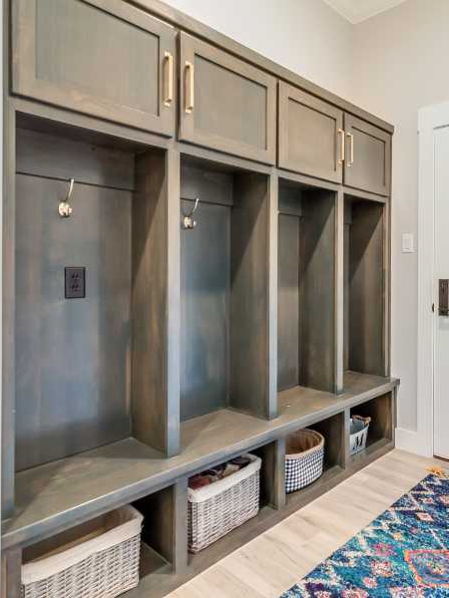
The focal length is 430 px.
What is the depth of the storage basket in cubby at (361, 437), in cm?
268.8
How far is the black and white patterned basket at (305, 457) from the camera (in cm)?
223.5
